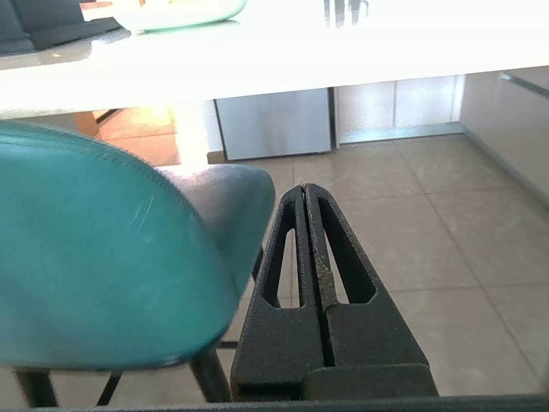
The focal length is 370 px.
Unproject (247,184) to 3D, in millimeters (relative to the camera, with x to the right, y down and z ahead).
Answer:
(-44, -35, 603)

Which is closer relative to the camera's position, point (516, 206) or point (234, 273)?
point (234, 273)

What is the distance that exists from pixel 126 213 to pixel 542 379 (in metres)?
1.080

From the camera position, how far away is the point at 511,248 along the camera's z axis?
1311mm

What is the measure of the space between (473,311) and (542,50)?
40.22 inches

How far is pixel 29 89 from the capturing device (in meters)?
0.304

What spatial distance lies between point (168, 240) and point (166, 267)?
1.20 inches

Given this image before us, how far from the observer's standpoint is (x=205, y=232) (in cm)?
37.3

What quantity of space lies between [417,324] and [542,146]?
86.1cm

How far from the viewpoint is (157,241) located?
0.314 meters

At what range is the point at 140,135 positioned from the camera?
2913 millimetres

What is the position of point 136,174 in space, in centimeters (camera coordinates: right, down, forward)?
(-10.3, -2.3, 27.6)

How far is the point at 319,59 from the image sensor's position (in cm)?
28.6

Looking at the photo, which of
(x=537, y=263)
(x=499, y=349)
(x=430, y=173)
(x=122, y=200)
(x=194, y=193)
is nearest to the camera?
(x=122, y=200)

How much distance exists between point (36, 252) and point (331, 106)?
196.8cm

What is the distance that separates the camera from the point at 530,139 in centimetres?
143.3

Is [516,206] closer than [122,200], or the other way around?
[122,200]

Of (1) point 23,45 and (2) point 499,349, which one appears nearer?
(1) point 23,45

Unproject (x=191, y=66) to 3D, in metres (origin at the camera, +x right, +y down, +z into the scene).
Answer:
(-0.066, -0.111, 0.292)

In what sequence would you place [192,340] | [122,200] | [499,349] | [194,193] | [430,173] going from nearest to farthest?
[122,200]
[192,340]
[194,193]
[499,349]
[430,173]

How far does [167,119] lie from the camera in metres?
3.129

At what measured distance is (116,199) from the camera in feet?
0.893

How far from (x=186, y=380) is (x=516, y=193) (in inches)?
59.21
